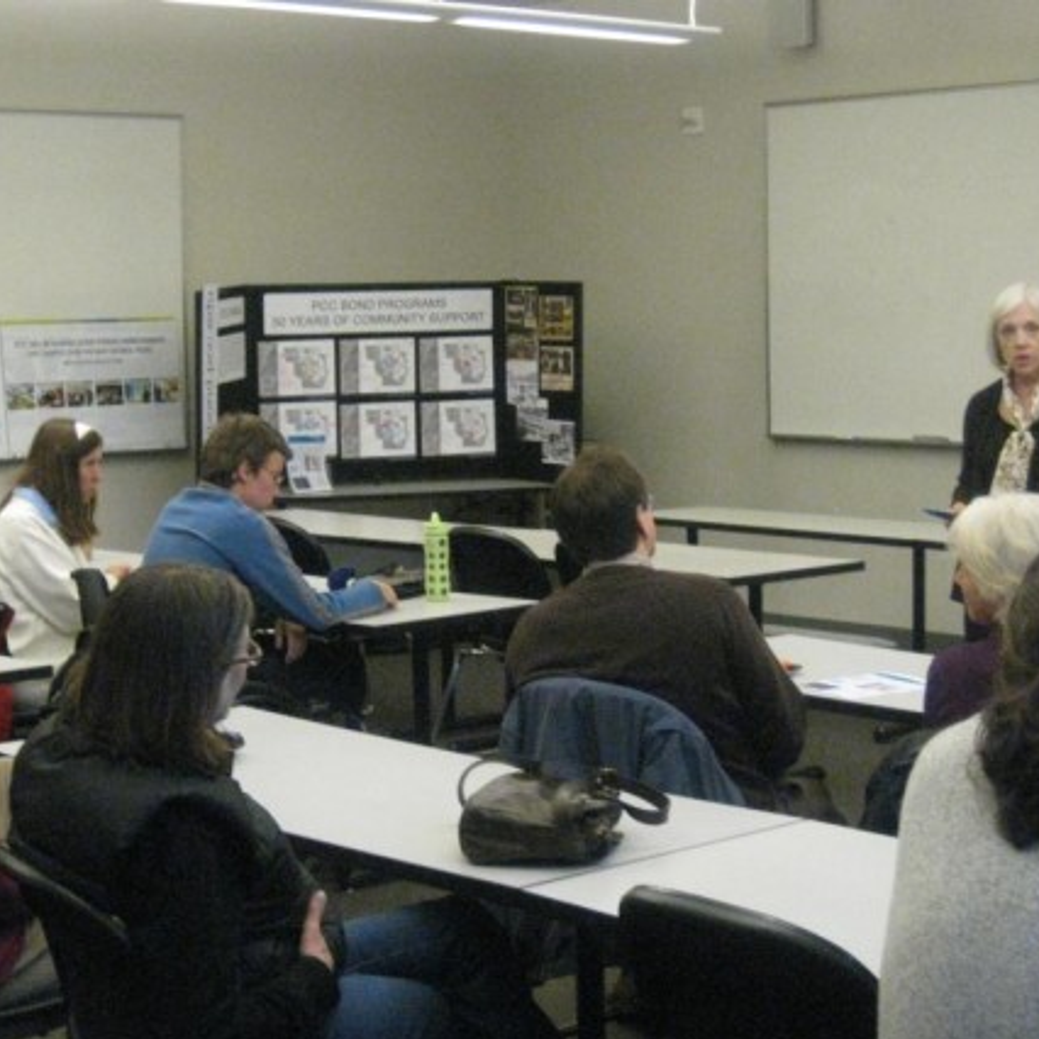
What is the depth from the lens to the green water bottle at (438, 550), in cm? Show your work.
Edge pixels: (436, 512), (437, 601)
True size across the line of sight ~ 24.5 cm
Size in pixels = sqrt((437 - 436)**2 + (601 - 512)**2) = 89 px
Focal length ~ 2130 px
Depth = focal length * true size / size in pixels = 2130 * 24.5 / 89 = 586.3 cm
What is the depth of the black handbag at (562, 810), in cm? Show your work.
Edge pixels: (459, 810), (670, 810)
True size across the line of sight ~ 28.6 cm
Size in pixels = 670 - 459 = 211 px
Depth = focal length * true size / size in pixels = 2130 * 28.6 / 211 = 288.7 cm
